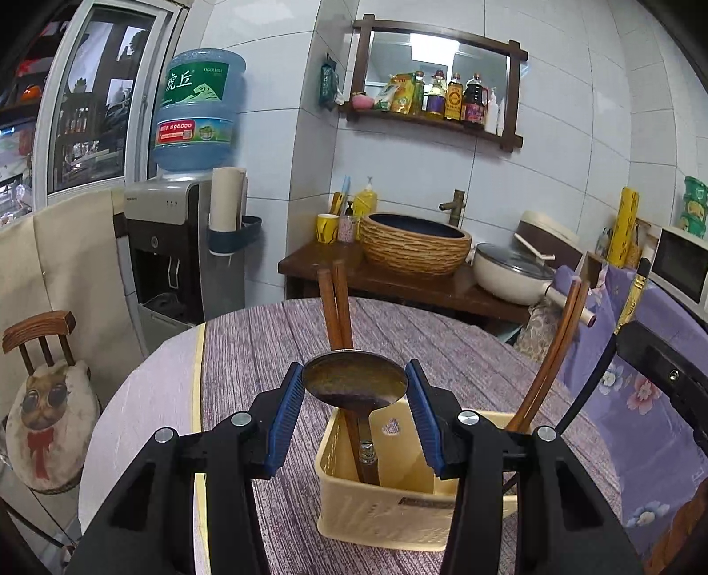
If you measured from the camera, would the spot at pixel column 573, row 177 or the spot at pixel column 388, row 333 be closer?
the spot at pixel column 388, row 333
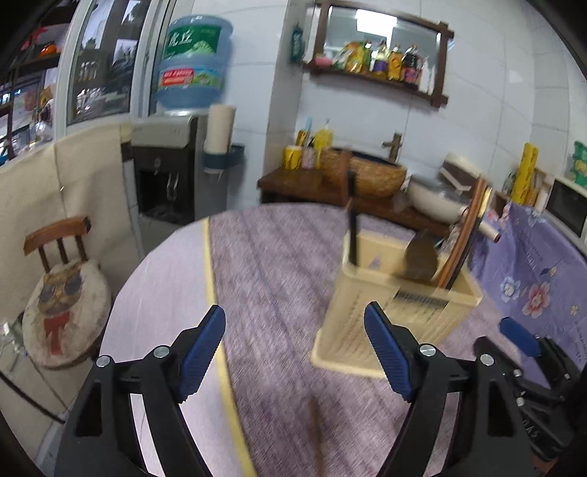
If you measured from the camera, would the spot at pixel column 271, row 373 or the spot at pixel column 379, row 207 be closer?
the spot at pixel column 271, row 373
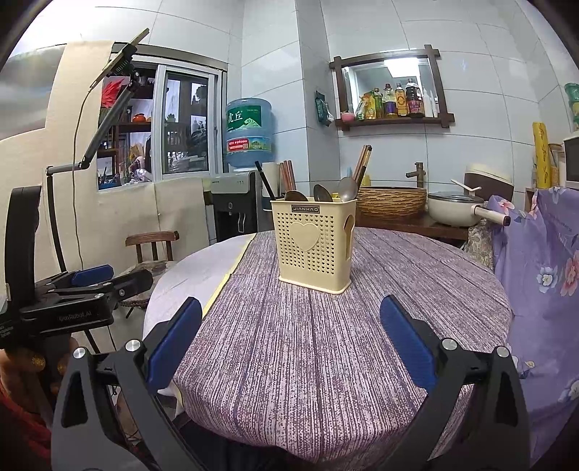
If you measured from the camera, would the spot at pixel column 370, row 310 or the spot at pixel column 402, row 392 be closer?
the spot at pixel column 402, row 392
